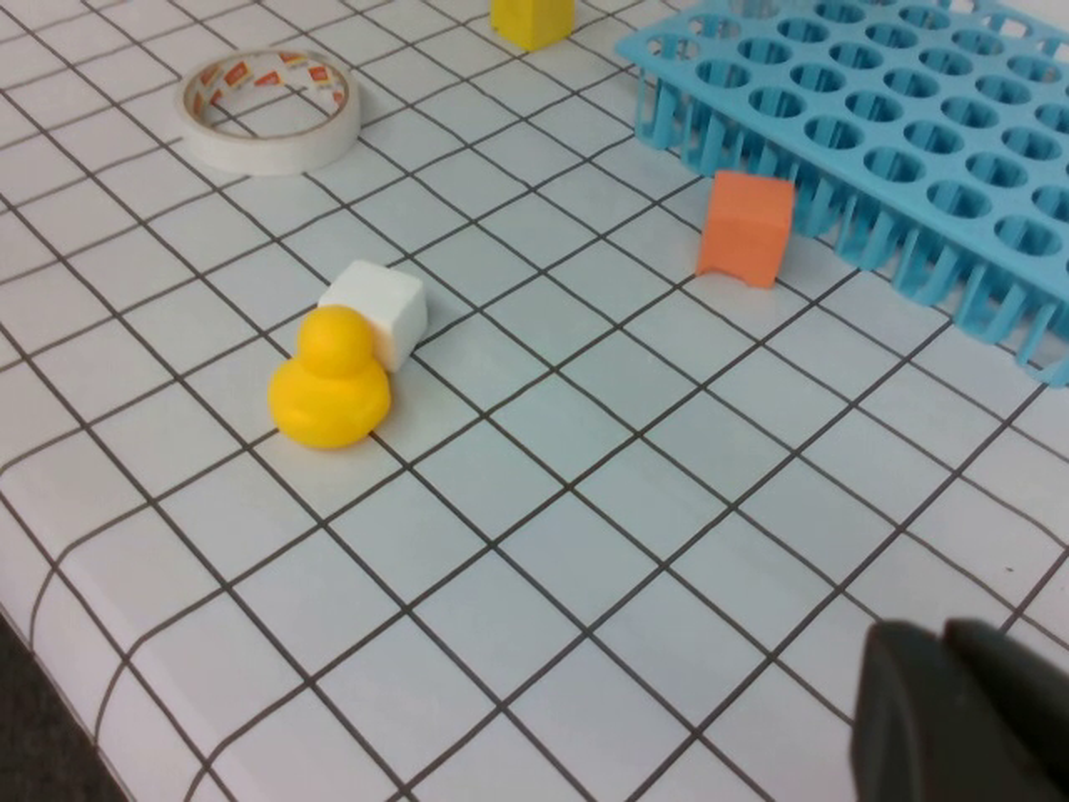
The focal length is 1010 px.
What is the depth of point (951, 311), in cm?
45.2
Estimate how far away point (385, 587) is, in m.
0.35
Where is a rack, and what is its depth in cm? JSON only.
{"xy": [869, 117], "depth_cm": 50.8}
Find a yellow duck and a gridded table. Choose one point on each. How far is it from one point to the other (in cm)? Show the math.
Yellow duck: pixel (331, 381), depth ≈ 38.5 cm
Gridded table: pixel (552, 553), depth ≈ 36.1 cm
Gap across the image ≈ 10.4 cm
Depth gap = 38.5 − 36.1 = 2.4 cm
Straight-line distance = √(gap across the image² + depth gap²) = √(10.4² + 2.4²) = 10.7 cm
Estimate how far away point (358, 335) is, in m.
0.39
